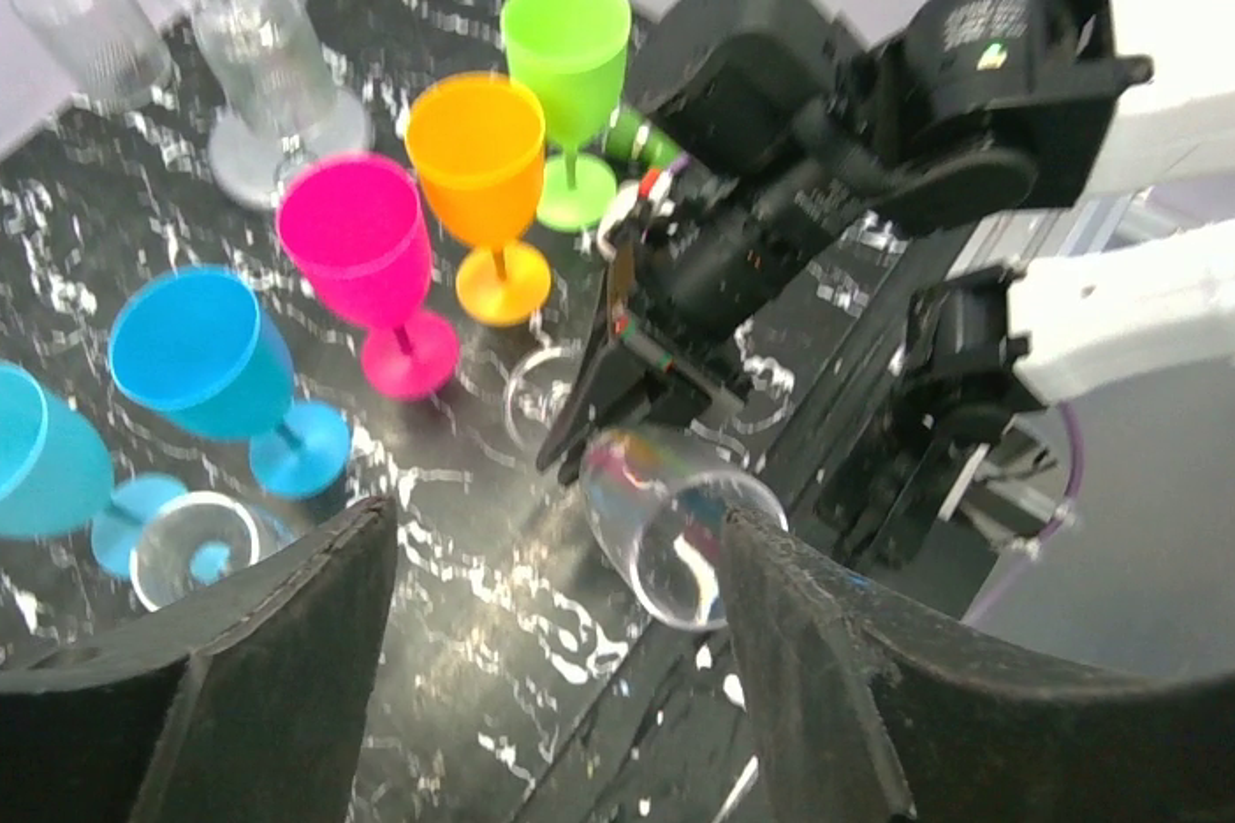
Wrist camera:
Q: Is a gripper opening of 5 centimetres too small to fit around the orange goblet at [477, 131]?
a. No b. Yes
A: b. Yes
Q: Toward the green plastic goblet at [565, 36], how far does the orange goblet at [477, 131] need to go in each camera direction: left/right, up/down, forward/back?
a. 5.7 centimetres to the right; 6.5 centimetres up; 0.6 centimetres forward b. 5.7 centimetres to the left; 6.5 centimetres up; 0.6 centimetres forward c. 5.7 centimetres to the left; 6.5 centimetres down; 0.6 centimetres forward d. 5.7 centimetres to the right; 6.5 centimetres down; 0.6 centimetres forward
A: a. 5.7 centimetres to the right; 6.5 centimetres up; 0.6 centimetres forward
